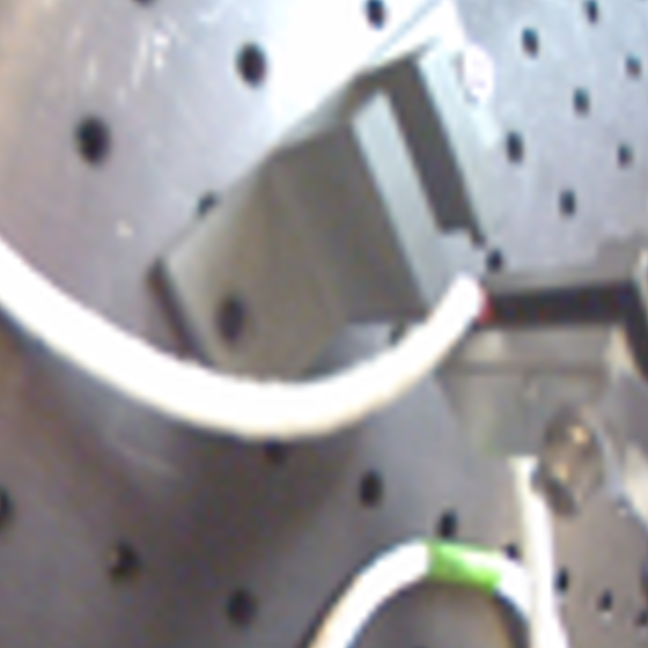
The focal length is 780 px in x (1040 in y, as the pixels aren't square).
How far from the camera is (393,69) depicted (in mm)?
140

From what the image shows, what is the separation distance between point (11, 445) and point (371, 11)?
0.104m

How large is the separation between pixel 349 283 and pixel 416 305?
0.049ft

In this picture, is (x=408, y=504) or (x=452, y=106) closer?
(x=452, y=106)

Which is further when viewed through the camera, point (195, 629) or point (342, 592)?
point (342, 592)

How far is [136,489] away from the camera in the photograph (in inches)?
5.02

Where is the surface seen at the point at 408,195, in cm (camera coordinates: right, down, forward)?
(1.4, -1.6, 12.9)

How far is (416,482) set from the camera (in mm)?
166

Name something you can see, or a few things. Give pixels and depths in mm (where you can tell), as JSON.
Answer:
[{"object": "green band", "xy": [467, 570]}, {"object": "grey bracket", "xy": [349, 217], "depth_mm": 133}]

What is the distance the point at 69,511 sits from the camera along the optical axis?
0.120 metres

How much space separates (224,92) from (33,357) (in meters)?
0.050

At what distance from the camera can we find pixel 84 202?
4.83 inches

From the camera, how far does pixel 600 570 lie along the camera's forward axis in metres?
0.210

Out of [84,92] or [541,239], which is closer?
[84,92]

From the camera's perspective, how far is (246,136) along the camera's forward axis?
0.142 metres

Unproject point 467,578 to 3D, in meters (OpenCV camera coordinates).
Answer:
(0.032, 0.043, 0.168)

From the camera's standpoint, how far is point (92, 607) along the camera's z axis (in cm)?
12.2

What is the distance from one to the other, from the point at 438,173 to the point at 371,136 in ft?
0.071
